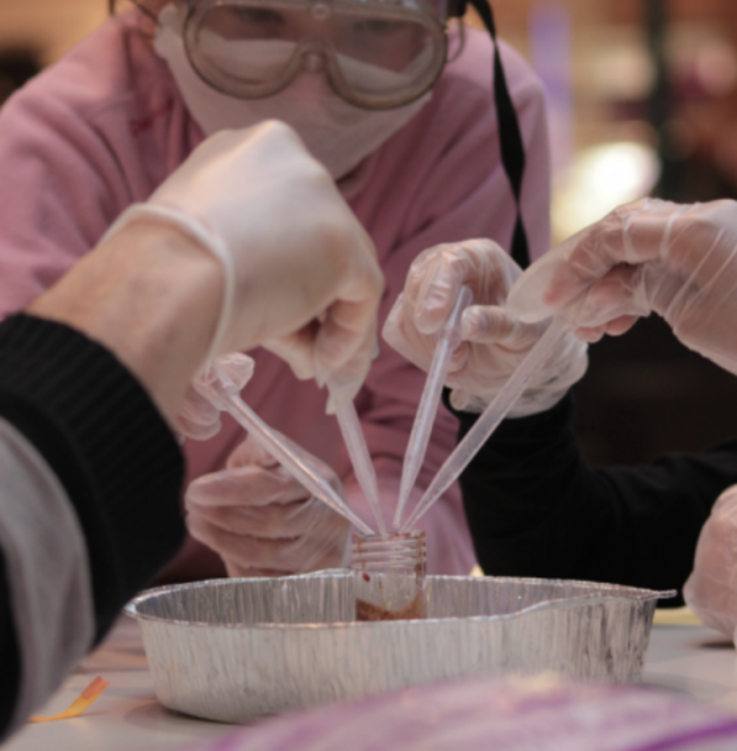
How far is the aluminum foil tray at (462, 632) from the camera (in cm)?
124.7
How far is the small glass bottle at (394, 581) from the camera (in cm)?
130.7
